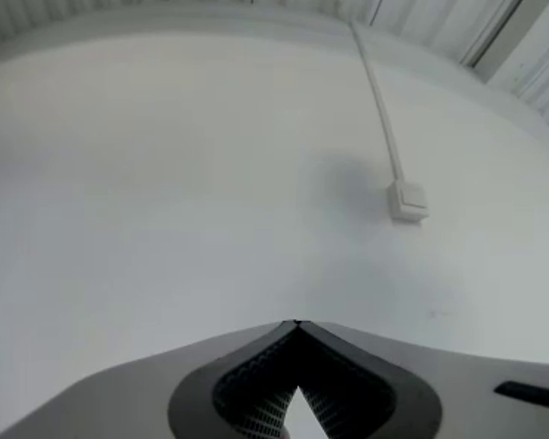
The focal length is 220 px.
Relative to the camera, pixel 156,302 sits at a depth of 37.9 centimeters.
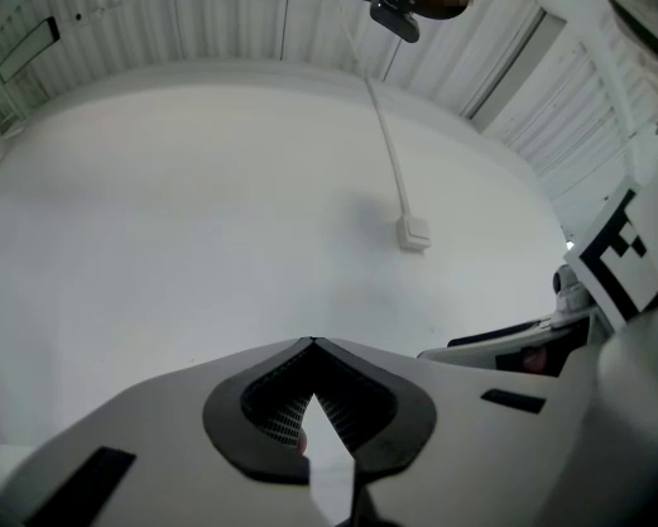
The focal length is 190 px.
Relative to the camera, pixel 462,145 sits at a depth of 87.5 centimeters.
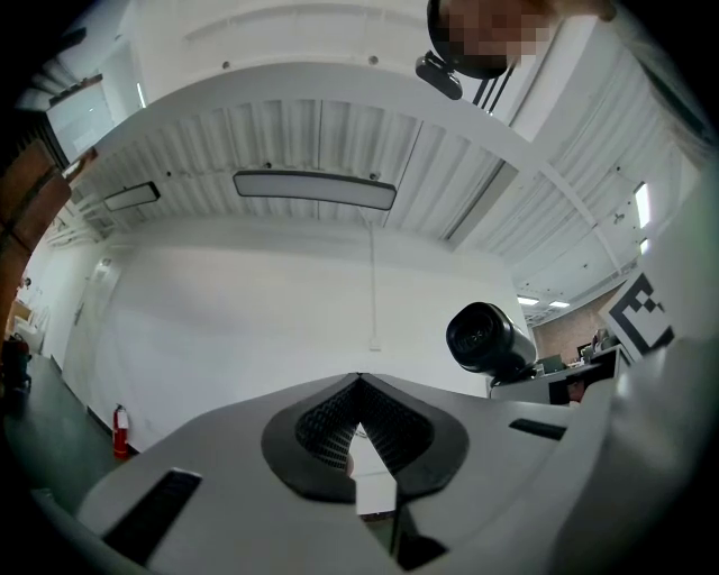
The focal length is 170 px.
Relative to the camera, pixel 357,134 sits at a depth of 101.3 centimeters.
